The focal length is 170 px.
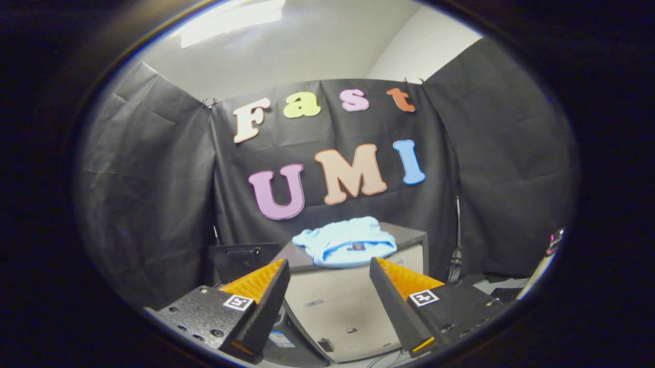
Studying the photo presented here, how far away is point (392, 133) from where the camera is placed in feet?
3.041

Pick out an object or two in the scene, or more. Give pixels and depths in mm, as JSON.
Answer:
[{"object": "light blue garment", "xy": [346, 247], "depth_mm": 343}, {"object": "pale boxy cabinet", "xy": [340, 301], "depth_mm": 313}]

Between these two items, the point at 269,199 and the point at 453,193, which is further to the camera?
the point at 453,193

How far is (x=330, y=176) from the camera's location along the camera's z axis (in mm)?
850

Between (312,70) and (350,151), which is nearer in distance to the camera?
(350,151)

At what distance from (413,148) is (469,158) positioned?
1.537 ft

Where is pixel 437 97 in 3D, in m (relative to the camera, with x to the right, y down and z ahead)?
(0.842, -0.852, 0.932)

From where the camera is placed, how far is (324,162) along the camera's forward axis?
0.849 m

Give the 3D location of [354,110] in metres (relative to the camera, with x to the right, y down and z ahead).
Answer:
(0.142, -0.579, 0.930)

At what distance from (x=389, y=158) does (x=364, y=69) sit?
1.662m

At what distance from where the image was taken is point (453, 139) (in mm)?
945

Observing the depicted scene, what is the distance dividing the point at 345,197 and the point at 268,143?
1.785 ft

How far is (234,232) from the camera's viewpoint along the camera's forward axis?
2.596ft

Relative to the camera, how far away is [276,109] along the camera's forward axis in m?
0.899

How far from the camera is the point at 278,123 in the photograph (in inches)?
34.64

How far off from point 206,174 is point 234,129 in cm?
37.4

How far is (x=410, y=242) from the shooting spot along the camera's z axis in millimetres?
351

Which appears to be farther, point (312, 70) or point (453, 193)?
point (312, 70)
